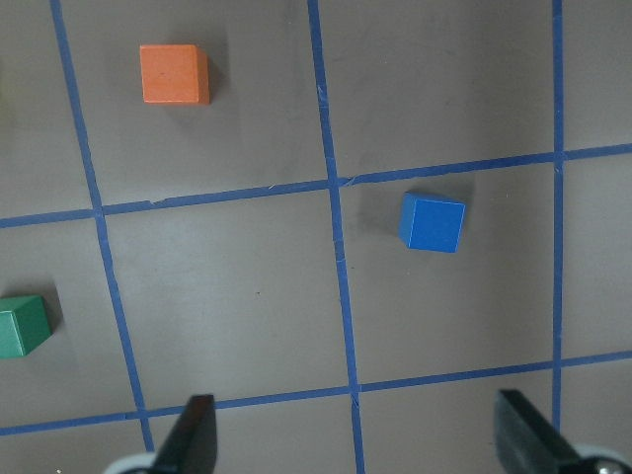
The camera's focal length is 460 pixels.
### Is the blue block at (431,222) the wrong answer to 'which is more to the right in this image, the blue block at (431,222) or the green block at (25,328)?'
no

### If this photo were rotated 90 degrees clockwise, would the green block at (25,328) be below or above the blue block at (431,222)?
above

